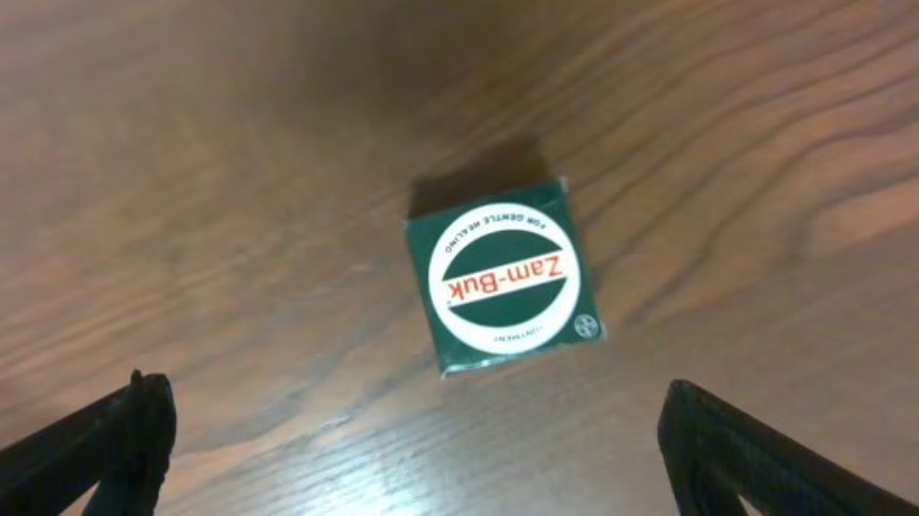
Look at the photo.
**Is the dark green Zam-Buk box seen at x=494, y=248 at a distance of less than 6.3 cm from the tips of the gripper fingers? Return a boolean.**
False

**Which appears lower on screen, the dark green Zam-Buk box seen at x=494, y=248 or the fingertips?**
The fingertips

